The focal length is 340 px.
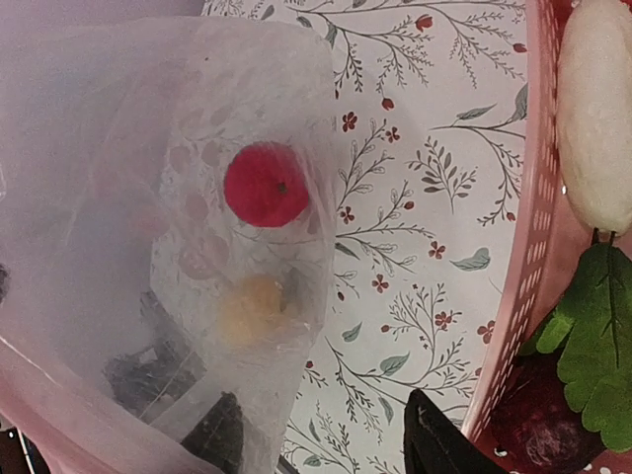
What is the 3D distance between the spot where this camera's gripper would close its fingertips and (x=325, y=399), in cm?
23.3

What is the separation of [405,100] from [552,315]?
18.1cm

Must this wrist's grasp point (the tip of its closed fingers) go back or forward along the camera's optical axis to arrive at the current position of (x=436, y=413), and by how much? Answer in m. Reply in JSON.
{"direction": "back", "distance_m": 0.019}

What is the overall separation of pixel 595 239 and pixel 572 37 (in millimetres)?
101

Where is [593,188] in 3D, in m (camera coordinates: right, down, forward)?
(0.122, -0.021, 0.113)

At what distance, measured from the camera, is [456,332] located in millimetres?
213

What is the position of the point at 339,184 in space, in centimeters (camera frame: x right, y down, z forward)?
(1.8, -4.3, 28.2)

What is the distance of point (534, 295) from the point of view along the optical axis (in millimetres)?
160

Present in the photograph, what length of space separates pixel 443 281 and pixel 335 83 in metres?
0.192

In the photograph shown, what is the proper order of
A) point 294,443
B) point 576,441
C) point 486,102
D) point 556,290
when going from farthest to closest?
1. point 294,443
2. point 486,102
3. point 556,290
4. point 576,441

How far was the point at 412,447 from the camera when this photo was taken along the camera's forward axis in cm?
8.2

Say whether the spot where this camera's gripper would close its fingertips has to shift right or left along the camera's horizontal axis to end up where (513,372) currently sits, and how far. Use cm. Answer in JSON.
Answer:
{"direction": "right", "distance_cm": 11.0}

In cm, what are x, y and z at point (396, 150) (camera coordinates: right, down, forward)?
(5.9, -6.4, 24.3)

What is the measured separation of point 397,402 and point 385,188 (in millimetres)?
172

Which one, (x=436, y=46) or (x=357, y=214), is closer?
(x=436, y=46)

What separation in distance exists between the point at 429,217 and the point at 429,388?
0.128 meters

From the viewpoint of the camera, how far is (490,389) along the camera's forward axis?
126 millimetres

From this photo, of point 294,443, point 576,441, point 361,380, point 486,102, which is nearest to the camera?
point 576,441

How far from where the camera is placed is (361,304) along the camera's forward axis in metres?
0.269

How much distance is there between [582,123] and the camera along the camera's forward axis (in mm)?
111

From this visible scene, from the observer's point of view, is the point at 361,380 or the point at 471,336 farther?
the point at 361,380

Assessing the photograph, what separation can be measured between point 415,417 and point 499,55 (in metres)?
0.221

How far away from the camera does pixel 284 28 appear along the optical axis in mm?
324

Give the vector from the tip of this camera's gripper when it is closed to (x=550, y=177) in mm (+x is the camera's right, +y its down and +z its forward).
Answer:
(112, -81, 42)

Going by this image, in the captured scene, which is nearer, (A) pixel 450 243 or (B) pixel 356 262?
(A) pixel 450 243

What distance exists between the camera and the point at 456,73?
0.674 ft

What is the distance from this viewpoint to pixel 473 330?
20.5 cm
